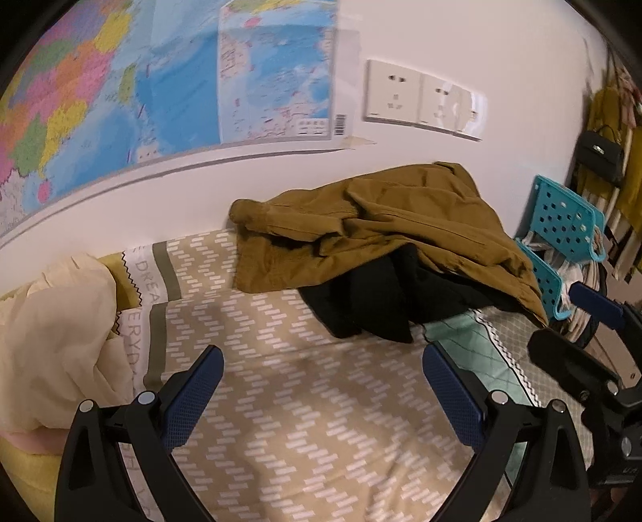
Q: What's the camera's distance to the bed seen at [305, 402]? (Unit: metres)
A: 0.175 m
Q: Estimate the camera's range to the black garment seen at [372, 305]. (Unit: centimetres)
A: 20.5 cm
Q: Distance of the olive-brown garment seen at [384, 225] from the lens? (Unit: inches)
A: 8.1 in
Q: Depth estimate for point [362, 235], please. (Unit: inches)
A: 8.4 in
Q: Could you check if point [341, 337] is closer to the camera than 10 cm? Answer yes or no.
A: no
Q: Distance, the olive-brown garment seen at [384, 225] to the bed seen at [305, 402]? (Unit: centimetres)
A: 16.0 cm
